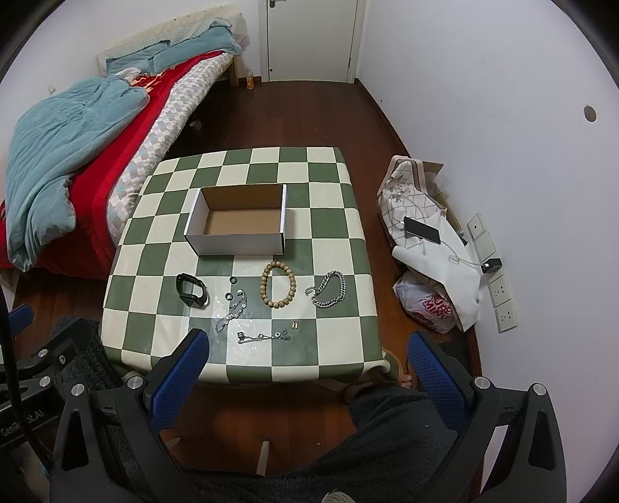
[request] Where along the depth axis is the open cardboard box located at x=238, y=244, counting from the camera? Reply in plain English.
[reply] It's about 0.415 m away.
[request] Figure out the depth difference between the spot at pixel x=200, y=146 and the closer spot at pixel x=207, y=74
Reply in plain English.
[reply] My estimate is 0.303 m.
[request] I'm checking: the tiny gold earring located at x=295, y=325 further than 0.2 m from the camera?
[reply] Yes
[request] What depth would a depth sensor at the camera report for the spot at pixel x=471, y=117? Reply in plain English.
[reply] It's about 0.644 m away.
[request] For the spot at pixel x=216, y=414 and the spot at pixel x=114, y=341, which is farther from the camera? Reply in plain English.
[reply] The spot at pixel x=216, y=414, it's more distant.
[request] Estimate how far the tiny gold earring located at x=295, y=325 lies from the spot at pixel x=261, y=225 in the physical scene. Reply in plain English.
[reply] I get 0.215 m.
